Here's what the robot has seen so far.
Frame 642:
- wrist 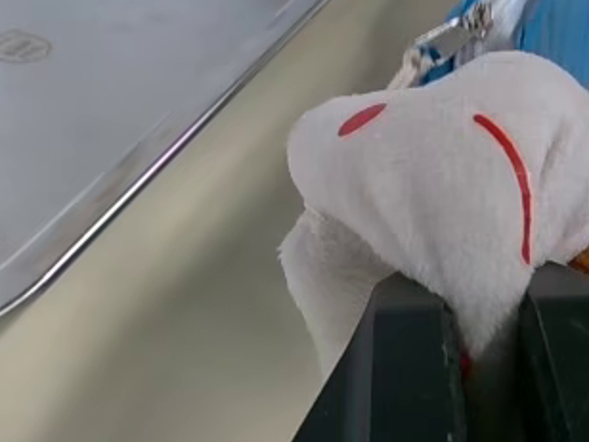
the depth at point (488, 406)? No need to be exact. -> 3 inches
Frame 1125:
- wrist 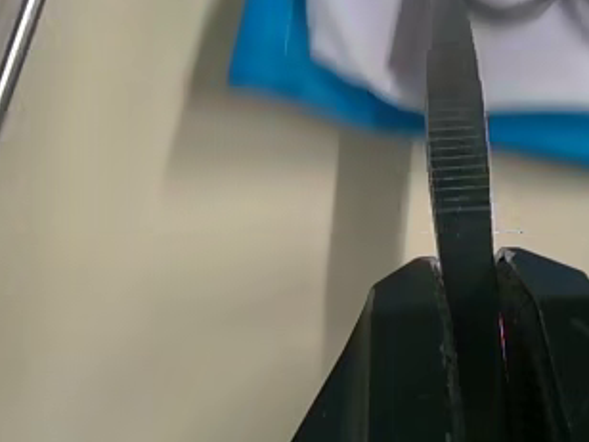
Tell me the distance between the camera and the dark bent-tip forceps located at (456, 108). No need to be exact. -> 4 inches
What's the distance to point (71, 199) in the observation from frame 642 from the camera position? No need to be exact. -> 9 inches
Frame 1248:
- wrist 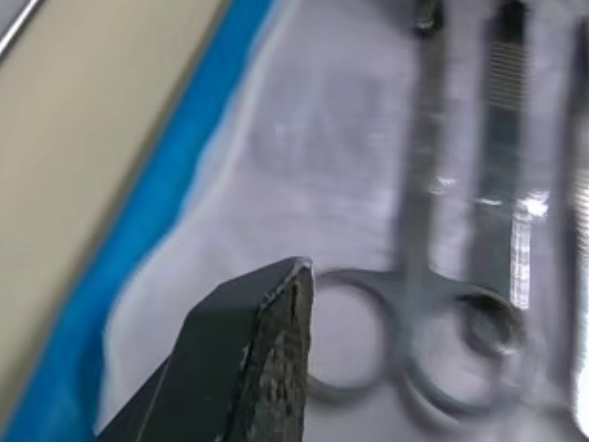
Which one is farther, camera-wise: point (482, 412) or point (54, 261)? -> point (54, 261)
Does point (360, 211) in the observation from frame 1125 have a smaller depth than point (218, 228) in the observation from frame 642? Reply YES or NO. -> YES
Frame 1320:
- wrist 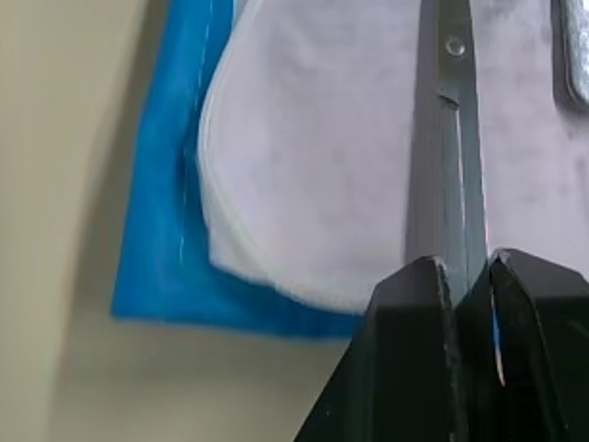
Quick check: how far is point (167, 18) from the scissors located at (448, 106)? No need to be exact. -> 2 inches
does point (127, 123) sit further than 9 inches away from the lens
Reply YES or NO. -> NO
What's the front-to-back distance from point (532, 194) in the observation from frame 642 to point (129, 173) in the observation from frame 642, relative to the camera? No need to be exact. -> 5 inches
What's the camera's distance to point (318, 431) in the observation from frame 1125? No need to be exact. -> 3 inches
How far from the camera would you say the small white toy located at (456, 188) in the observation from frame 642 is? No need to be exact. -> 3 inches
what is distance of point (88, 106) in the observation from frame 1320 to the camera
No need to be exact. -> 5 inches
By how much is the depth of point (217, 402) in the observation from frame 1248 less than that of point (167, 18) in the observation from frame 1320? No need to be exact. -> 3 inches
